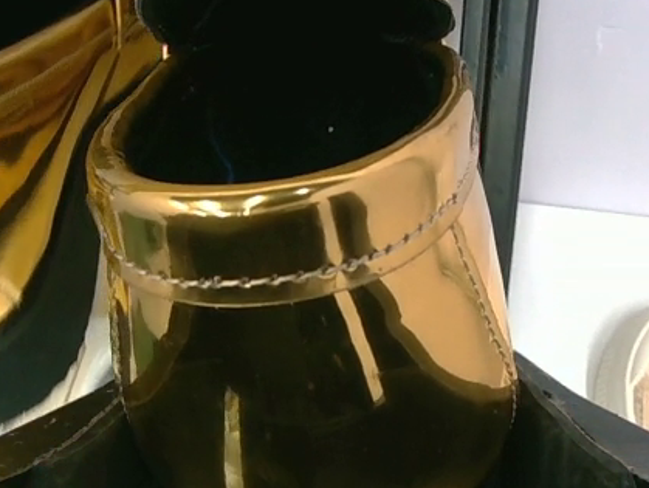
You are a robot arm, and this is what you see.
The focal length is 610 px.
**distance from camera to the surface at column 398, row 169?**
Maybe 7.2 cm.

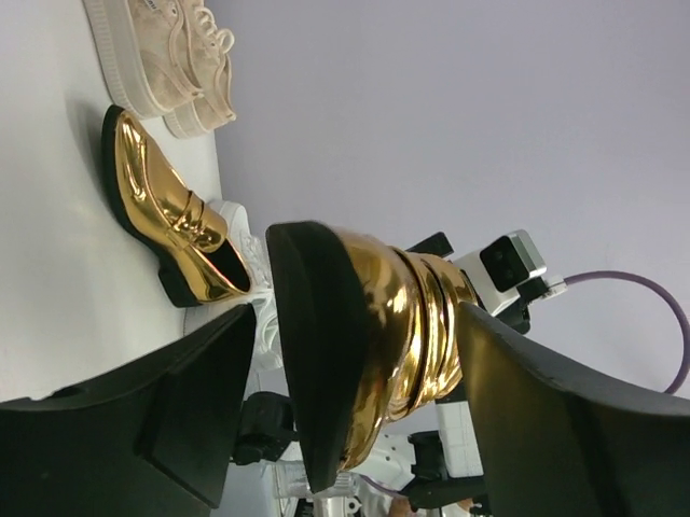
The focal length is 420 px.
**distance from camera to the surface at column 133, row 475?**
Maybe 7.0 cm.

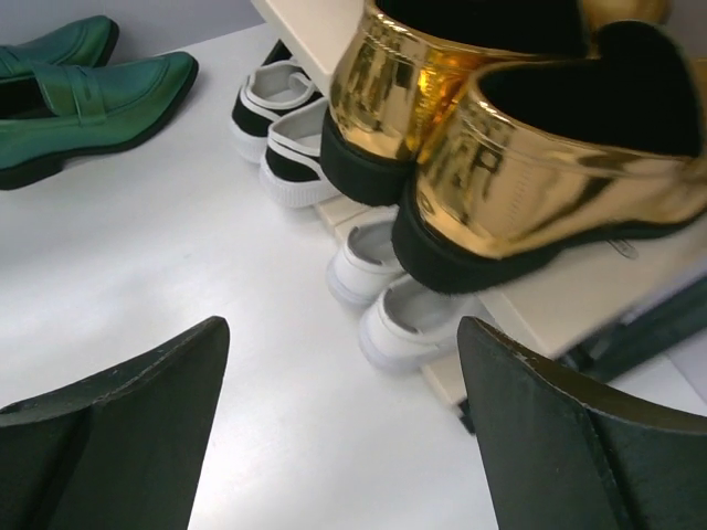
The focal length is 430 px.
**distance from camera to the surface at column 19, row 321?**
Maybe 46.1 cm.

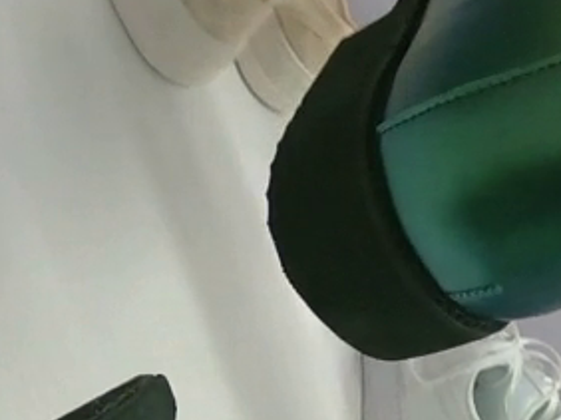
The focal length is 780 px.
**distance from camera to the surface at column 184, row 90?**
Maybe 56.0 cm.

